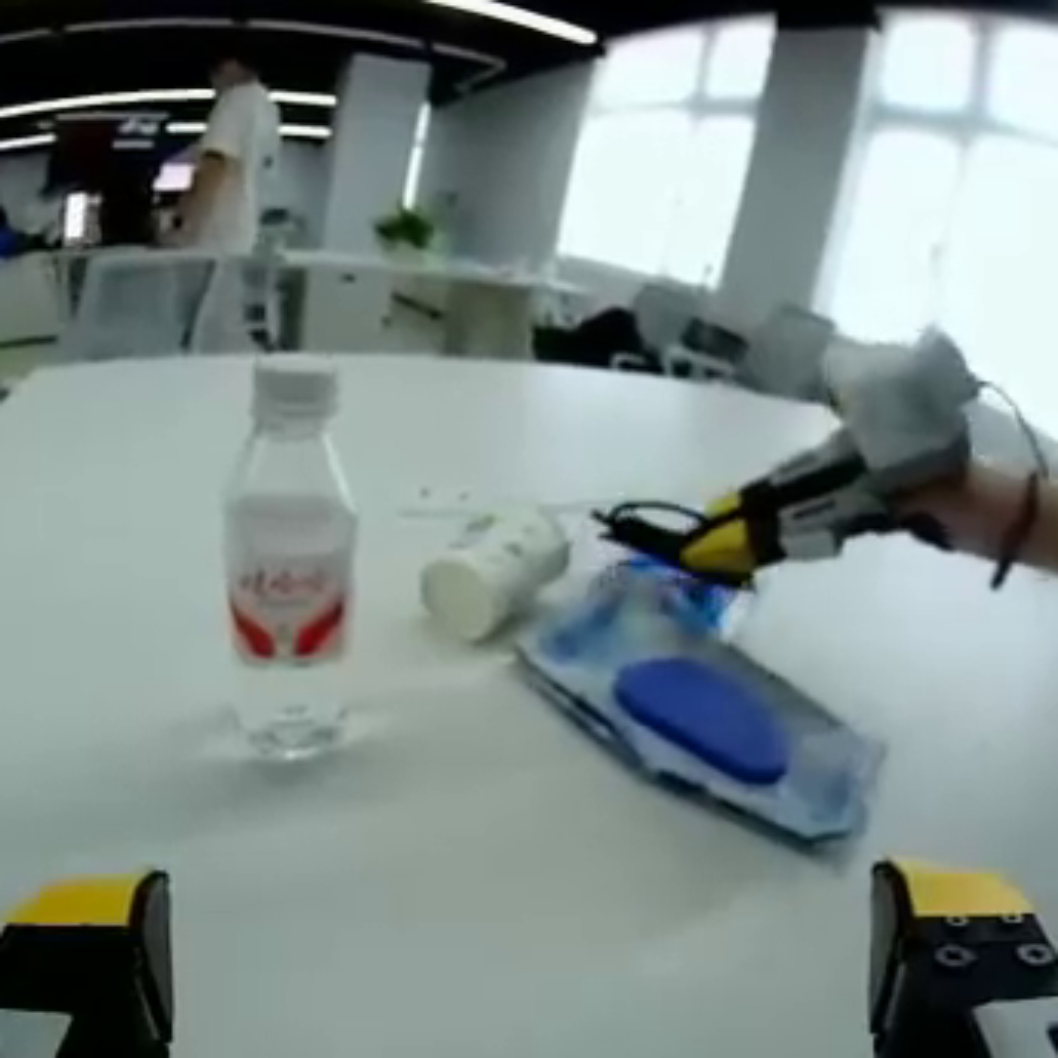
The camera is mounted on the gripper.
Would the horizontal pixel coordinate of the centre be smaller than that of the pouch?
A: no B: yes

B

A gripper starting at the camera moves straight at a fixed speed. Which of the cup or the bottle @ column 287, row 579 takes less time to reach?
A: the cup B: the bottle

B

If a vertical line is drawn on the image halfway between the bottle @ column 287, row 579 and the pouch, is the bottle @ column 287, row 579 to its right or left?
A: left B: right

A

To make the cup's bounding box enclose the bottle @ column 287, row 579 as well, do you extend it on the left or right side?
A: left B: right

A

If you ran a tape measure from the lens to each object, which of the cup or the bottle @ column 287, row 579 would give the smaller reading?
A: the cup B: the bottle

B

